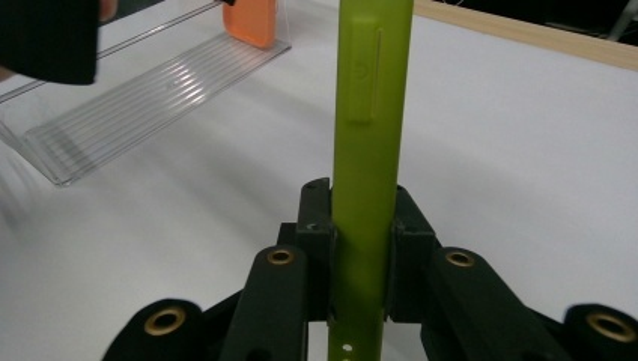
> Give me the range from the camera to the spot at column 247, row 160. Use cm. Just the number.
24.7
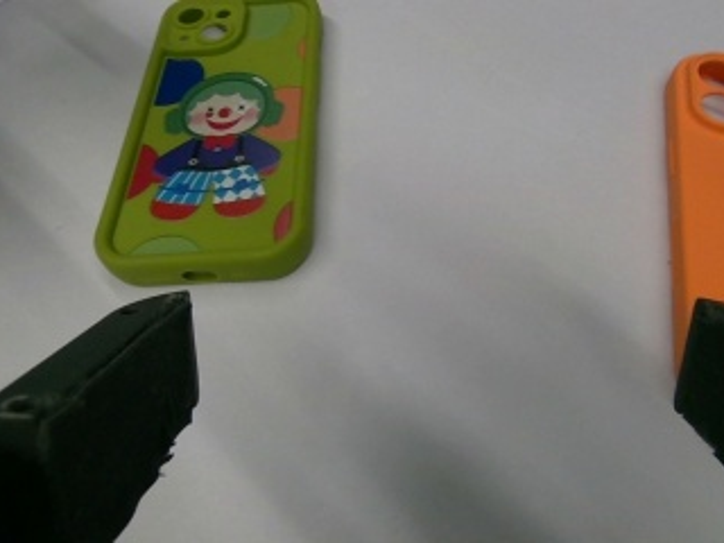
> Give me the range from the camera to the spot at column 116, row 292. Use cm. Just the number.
18.0
